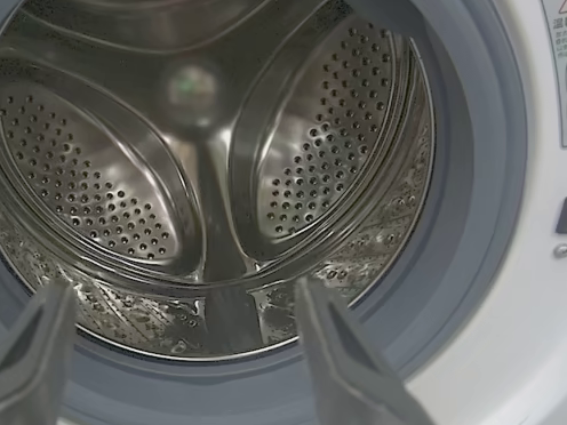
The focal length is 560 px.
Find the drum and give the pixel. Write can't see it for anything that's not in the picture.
202,152
